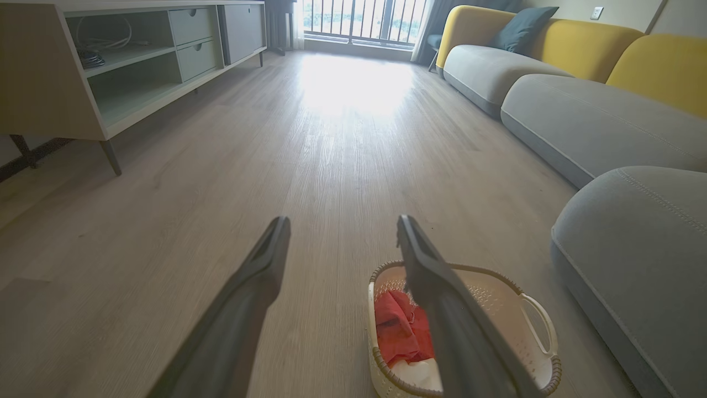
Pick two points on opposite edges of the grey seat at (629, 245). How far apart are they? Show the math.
True span ≈ 42.0 cm
Edge pixels: (629, 167), (629, 376)
Apparent span = 376 − 167 = 209 px
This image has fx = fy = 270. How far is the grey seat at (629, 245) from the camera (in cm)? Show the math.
Depth = focal length × true span ÷ apparent span = 270 × 42.0 ÷ 209 = 54.3 cm
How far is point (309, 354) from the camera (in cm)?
52.3
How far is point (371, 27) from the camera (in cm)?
352.4
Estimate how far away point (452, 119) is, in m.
1.76
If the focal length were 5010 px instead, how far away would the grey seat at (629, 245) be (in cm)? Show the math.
Depth = focal length × true span ÷ apparent span = 5010 × 42.0 ÷ 209 = 1006.8 cm
